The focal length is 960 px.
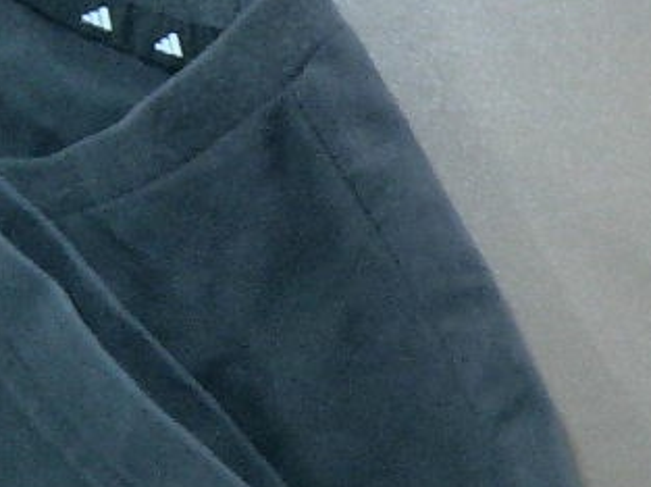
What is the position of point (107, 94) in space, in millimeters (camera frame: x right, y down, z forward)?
(-45, -31, 213)

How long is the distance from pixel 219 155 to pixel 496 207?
56mm

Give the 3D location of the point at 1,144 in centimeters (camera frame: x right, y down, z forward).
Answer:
(-6.8, -2.1, 21.8)

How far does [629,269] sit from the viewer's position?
179 millimetres

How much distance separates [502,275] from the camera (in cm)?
18.5

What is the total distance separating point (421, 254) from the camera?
184mm

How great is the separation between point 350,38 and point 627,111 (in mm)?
57

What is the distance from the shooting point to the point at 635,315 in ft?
0.58

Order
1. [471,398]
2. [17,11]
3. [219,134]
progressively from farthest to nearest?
[17,11] → [219,134] → [471,398]

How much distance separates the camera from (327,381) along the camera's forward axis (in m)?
0.18

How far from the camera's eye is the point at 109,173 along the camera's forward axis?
0.677 feet

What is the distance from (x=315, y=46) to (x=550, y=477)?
0.312ft

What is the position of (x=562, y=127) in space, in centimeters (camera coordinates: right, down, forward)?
(4.7, -2.3, 18.9)

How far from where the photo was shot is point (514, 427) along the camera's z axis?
6.80 inches

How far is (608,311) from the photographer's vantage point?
0.18m

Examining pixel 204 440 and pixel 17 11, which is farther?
pixel 17 11

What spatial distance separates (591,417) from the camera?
0.17m

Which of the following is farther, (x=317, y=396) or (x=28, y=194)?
(x=28, y=194)

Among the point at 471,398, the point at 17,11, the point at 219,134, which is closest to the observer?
the point at 471,398

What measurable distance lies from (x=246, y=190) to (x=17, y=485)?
0.07 meters

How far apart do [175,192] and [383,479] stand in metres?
0.07

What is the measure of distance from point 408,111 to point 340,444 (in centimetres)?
6.9

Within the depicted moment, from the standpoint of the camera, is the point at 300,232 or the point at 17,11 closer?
the point at 300,232
